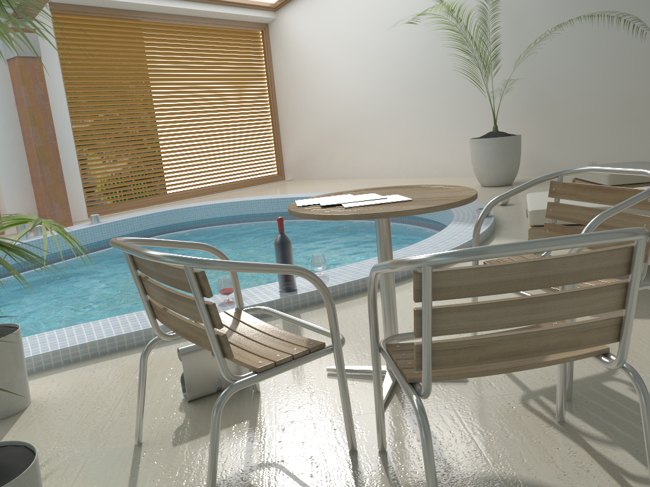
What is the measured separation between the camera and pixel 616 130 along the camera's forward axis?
7330mm

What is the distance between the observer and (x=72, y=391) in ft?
7.88

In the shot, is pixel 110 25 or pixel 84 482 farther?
pixel 110 25

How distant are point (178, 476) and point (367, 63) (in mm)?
8754

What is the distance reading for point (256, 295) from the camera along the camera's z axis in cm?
327

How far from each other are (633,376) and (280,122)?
1025 centimetres

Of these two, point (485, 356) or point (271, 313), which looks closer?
point (485, 356)

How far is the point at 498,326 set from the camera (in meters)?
1.29

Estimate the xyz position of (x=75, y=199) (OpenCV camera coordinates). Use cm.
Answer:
(-350, -62, 790)

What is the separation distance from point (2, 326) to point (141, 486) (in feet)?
3.61

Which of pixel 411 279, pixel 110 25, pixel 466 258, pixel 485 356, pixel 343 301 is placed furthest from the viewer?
pixel 110 25

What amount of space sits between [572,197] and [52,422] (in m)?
2.25

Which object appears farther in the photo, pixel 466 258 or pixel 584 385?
pixel 584 385

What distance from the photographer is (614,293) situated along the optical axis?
1311mm

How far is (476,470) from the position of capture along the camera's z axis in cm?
161

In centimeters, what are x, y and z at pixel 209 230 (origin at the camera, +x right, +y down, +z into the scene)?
(-159, -18, 776)

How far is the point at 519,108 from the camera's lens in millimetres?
8066

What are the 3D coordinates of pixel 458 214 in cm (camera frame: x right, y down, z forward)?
(125, -28, 525)

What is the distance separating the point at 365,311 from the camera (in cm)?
305

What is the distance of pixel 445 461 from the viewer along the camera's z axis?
166 cm

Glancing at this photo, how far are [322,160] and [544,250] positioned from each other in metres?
9.64

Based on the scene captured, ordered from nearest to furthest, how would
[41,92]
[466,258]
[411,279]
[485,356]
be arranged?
[466,258], [485,356], [411,279], [41,92]

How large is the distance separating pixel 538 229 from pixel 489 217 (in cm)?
180
